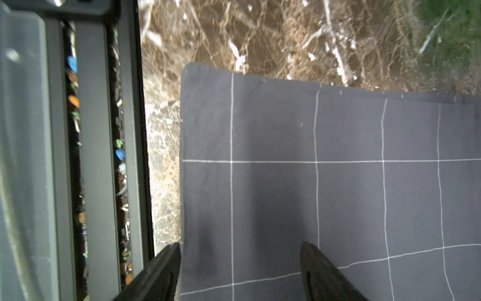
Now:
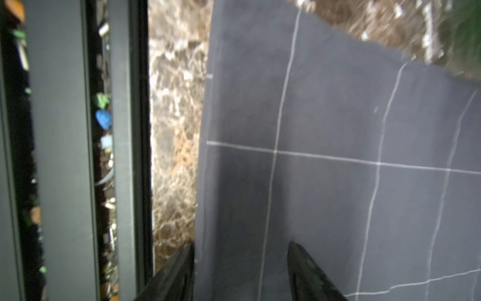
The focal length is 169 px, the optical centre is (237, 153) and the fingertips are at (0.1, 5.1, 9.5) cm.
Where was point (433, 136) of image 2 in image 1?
[357, 136]
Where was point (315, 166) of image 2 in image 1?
[265, 168]
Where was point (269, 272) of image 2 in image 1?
[238, 249]
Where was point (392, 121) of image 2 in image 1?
[320, 129]
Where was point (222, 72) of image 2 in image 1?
[188, 117]
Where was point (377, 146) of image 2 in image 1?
[312, 149]
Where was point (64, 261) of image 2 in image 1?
[97, 248]
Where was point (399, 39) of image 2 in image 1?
[316, 74]
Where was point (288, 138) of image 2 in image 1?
[240, 151]
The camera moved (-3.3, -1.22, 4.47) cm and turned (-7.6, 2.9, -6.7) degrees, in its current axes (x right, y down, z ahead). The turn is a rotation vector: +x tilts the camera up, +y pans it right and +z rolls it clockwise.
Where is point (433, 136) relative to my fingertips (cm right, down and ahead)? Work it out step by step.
Same point in image 1: (357, 136)
Lens distortion: small
With the camera's turn undone = (357, 136) rotated by (7.6, -2.9, 6.7) degrees = (349, 127)
Disparity in x = 349 - 433 = -84 px
Pixels from centre = 349 - 237 = 112 px
Depth = (focal length * move right - pixels from centre * move ahead) / disparity = (169 * (-3.3) - 112 * 4.47) / (-84) = (-557.7 - 500.64) / (-84) = -1058.34 / (-84) = 12.6 cm
Right of the camera = (x - centre x) * depth / focal length = (433 - 237) * 12.6 / 169 = 14.6 cm
Down from the camera = (y - centre y) * depth / focal length = (136 - 153) * 12.6 / 169 = -1.3 cm
From the fingertips = (right, down, depth) - fingertips = (14.6, -1.3, 12.6) - (0.1, 5.1, 9.5) = (14.5, -6.4, 3.1) cm
Would the fingertips close on that exact spot? no
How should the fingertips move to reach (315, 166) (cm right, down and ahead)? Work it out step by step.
Same point in image 1: (265, 168)
Lens distortion: small
With the camera's turn undone = (265, 168) rotated by (7.6, -2.9, 6.7) degrees = (256, 148)
Disparity in x = 256 - 315 = -59 px
Pixels from centre = 256 - 237 = 19 px
Depth = (focal length * move right - pixels from centre * move ahead) / disparity = (169 * (-3.3) - 19 * 4.47) / (-59) = (-557.7 - 84.93) / (-59) = -642.63 / (-59) = 10.9 cm
Right of the camera = (x - centre x) * depth / focal length = (315 - 237) * 10.9 / 169 = 5.0 cm
Down from the camera = (y - centre y) * depth / focal length = (166 - 153) * 10.9 / 169 = 0.8 cm
From the fingertips = (right, down, depth) - fingertips = (5.0, 0.8, 10.9) - (0.1, 5.1, 9.5) = (4.9, -4.3, 1.4) cm
Would the fingertips close on that exact spot? no
